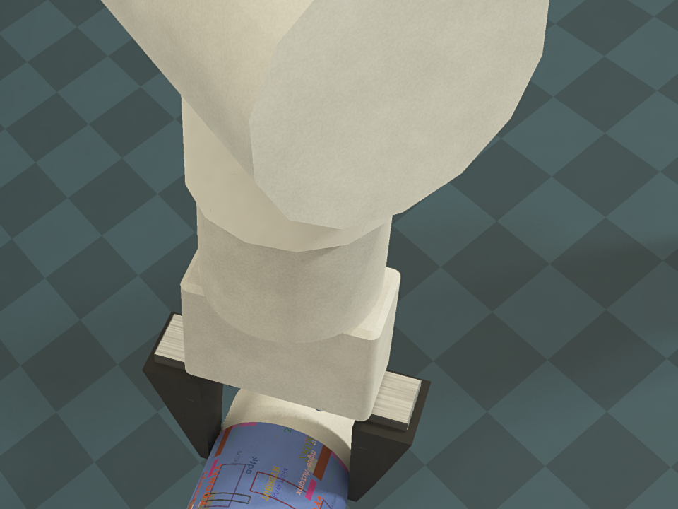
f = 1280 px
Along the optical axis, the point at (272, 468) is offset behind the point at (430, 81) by 17 centimeters.
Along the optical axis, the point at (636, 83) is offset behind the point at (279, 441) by 42 centimeters.
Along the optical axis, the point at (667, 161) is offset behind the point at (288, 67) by 59 centimeters.
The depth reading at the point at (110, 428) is 86 centimeters.
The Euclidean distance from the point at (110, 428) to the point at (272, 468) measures 38 centimeters.
